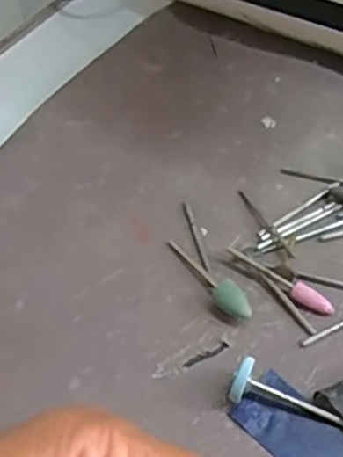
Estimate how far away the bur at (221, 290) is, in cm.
23.7
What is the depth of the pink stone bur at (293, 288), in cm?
23.7
